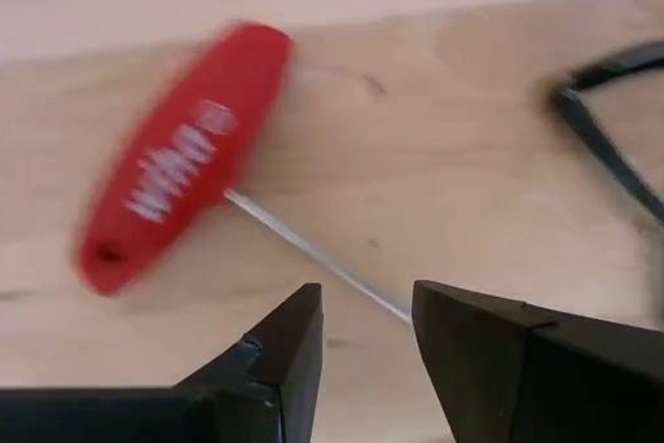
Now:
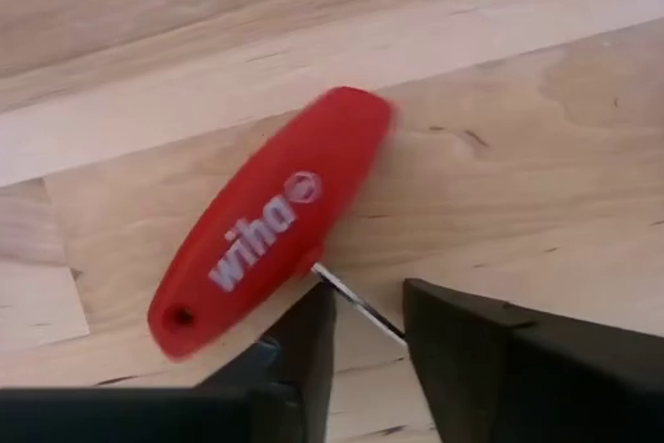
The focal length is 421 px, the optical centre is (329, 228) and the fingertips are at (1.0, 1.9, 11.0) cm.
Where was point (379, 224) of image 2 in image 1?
[284, 155]
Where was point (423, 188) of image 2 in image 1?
[325, 125]
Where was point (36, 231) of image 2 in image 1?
out of view
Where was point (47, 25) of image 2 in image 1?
out of view
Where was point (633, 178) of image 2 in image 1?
[500, 133]
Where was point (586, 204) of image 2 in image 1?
[462, 152]
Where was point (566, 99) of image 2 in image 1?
[450, 59]
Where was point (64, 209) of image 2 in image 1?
out of view
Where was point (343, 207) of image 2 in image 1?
[253, 139]
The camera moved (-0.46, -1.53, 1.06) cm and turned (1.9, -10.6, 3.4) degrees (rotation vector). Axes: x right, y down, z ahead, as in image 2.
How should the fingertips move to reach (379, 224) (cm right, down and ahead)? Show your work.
In image 1: (284, 155)
Lens distortion: small
With the camera's turn undone = (284, 155) rotated by (-1.9, 10.6, -3.4) degrees = (358, 170)
Disparity in y = 170 − 224 = -54 px
Pixels from centre = 170 − 228 = -58 px
Depth = (focal length × move down − pixels from centre × move ahead) ÷ disparity = (421 × (-1.53) − (-58) × 1.06) ÷ (-54) = (-644.13 − (-61.48)) ÷ (-54) = -582.65 ÷ (-54) = 10.8 cm
Right of the camera = (x − centre x) × depth ÷ focal length = (379 − 329) × 10.8 ÷ 421 = 1.3 cm
Down from the camera = (y − centre y) × depth ÷ focal length = (224 − 228) × 10.8 ÷ 421 = -0.1 cm
From the fingertips = (right, down, depth) − fingertips = (1.3, -0.1, 10.8) − (1.0, 1.9, 11.0) = (0.3, -2.0, -0.2) cm
Between the fingers? no
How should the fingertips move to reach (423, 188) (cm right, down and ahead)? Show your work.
In image 1: (325, 125)
Lens distortion: small
With the camera's turn undone = (325, 125) rotated by (-1.9, 10.6, -3.4) degrees = (398, 136)
Disparity in y = 136 − 188 = -52 px
Pixels from centre = 136 − 228 = -92 px
Depth = (focal length × move down − pixels from centre × move ahead) ÷ disparity = (421 × (-1.53) − (-92) × 1.06) ÷ (-52) = (-644.13 − (-97.52)) ÷ (-52) = -546.61 ÷ (-52) = 10.5 cm
Right of the camera = (x − centre x) × depth ÷ focal length = (423 − 329) × 10.5 ÷ 421 = 2.3 cm
Down from the camera = (y − centre y) × depth ÷ focal length = (188 − 228) × 10.5 ÷ 421 = -1.0 cm
From the fingertips = (right, down, depth) − fingertips = (2.3, -1.0, 10.5) − (1.0, 1.9, 11.0) = (1.3, -2.9, -0.5) cm
Between the fingers? no
